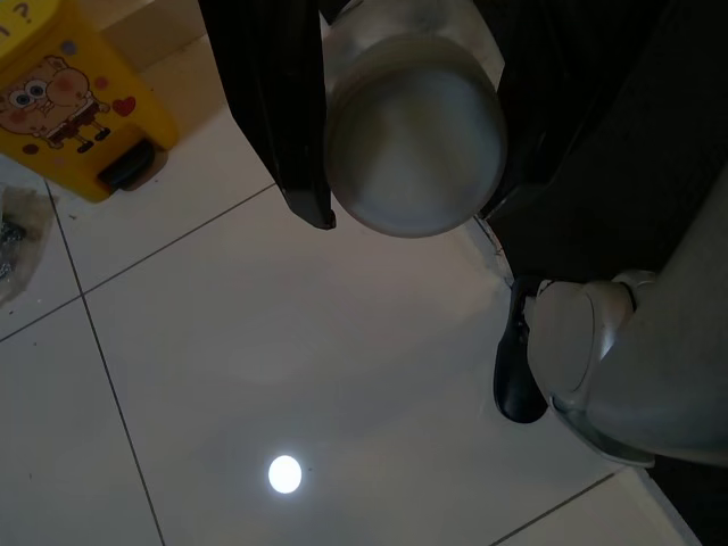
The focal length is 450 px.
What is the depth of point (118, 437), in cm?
62.3
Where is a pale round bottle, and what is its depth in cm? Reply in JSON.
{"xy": [415, 141], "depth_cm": 8.6}
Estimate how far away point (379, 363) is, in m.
0.592
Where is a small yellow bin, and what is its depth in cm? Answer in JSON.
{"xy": [74, 96], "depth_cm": 52.0}
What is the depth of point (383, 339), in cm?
59.8
